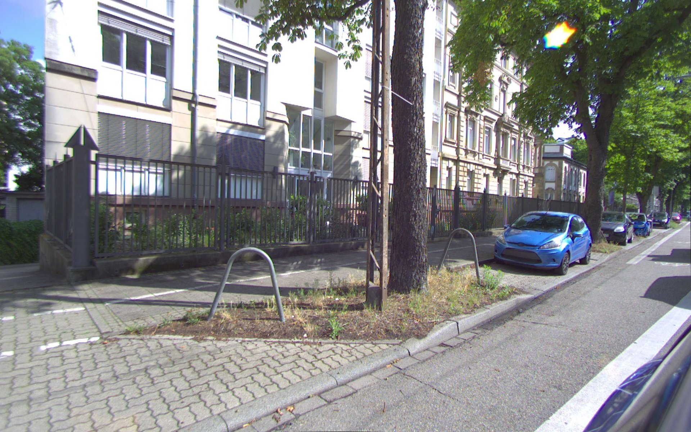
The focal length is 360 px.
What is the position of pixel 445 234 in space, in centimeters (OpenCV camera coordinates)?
(416, 86, 1424)

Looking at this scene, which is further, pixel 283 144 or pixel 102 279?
pixel 283 144

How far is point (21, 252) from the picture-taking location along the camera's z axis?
14.9 m

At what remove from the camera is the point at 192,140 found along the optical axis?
1289 centimetres

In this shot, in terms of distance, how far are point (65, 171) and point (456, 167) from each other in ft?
76.5

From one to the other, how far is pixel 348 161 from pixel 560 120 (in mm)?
9439

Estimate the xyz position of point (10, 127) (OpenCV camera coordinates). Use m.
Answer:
(-19.04, -4.68, 20.61)

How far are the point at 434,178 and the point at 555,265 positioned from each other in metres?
16.9

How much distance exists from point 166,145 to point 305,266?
7.90 metres

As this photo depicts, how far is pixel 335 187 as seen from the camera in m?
9.93

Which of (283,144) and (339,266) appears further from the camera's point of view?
(283,144)

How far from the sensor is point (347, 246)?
400 inches

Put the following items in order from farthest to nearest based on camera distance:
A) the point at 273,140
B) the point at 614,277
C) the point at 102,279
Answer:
the point at 273,140, the point at 614,277, the point at 102,279

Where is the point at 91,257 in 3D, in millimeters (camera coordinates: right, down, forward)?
(-4352, 772, 6232)

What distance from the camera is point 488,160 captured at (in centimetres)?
3015

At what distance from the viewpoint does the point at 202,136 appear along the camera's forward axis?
43.1 ft

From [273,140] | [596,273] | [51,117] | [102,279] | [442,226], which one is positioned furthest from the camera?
[442,226]

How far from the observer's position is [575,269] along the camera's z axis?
927cm

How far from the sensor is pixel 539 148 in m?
39.6

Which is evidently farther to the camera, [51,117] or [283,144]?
[283,144]

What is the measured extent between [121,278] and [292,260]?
336 centimetres

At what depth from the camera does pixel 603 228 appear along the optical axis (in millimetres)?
16205

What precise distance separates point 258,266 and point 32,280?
3.63 metres
